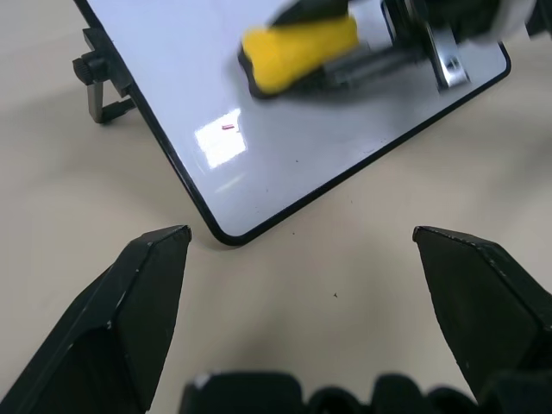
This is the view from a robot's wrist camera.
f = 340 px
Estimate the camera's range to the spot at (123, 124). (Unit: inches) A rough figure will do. 10 in
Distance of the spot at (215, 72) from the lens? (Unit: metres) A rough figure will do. 0.18 m
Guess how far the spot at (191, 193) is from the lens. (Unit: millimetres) 171 mm
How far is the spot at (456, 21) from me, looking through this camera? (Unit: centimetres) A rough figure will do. 16 cm
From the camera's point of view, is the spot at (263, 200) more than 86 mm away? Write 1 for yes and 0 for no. 1
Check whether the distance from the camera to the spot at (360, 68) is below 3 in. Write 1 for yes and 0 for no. 0
